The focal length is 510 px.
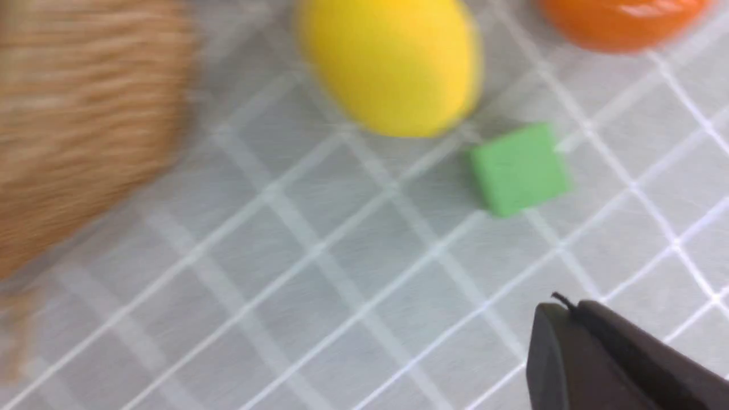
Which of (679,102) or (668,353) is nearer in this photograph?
(668,353)

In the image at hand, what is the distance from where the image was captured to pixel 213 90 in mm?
267

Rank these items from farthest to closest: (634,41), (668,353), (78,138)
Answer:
(634,41), (78,138), (668,353)

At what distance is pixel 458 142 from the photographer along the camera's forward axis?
27.0cm

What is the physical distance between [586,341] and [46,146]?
0.147m

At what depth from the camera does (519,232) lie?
27.0 centimetres

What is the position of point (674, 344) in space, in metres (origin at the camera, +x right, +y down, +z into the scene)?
(0.161, 0.070, 0.271)

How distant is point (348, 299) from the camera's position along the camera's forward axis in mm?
267

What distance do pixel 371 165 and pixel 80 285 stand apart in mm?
161

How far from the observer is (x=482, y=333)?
0.269 m

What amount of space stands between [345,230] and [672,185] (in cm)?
17.3

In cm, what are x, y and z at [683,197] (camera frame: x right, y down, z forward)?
(16.5, -0.7, 27.2)

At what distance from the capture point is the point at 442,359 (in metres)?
0.269

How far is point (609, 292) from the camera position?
0.888 ft

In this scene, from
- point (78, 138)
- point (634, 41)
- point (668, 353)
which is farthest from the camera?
point (634, 41)

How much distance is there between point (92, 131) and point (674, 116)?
10.74 inches

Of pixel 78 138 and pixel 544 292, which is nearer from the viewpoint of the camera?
pixel 78 138

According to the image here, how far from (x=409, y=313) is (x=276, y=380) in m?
0.077

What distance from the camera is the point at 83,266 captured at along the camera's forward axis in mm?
264

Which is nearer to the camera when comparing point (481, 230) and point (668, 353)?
point (668, 353)

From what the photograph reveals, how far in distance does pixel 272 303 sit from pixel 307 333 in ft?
0.078

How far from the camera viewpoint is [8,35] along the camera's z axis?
133 millimetres

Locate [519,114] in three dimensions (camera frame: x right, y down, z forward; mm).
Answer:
(80, -51, 271)
